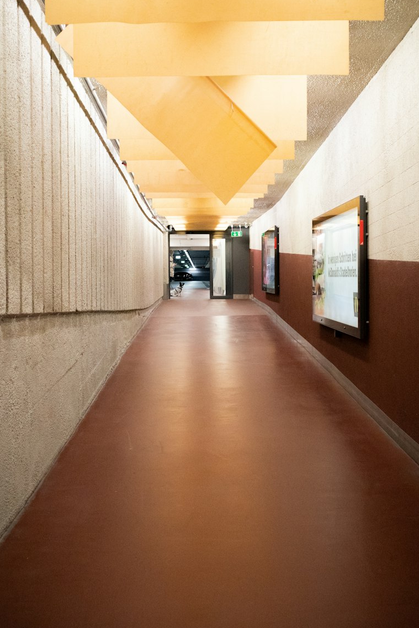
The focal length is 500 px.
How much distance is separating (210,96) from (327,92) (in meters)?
1.46

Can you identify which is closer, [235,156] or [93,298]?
[235,156]

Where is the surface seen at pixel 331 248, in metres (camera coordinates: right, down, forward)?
(1.32, -0.71, 5.40)

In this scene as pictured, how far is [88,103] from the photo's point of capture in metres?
4.10

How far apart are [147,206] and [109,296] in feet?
18.3

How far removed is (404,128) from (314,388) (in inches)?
105

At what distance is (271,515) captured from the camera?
254 centimetres

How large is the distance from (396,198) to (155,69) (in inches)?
76.6

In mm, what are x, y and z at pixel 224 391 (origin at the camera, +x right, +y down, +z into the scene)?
(153, 757, 4944)

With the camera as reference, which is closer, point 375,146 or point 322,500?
point 322,500

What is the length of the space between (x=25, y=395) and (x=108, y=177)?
11.0 ft

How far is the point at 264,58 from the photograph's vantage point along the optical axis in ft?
8.91

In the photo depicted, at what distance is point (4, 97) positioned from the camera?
223 centimetres

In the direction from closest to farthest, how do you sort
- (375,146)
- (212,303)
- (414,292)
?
(414,292) → (375,146) → (212,303)

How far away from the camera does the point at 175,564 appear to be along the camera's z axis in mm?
2132

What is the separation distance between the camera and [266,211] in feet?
42.2

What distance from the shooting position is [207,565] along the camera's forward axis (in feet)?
6.96

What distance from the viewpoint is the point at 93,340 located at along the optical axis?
4547 mm

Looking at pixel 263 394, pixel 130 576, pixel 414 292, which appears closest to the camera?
pixel 130 576

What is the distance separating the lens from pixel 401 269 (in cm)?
353

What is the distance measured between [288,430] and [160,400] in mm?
1336

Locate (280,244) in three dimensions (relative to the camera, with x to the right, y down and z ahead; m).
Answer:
(1.47, -1.44, 10.39)
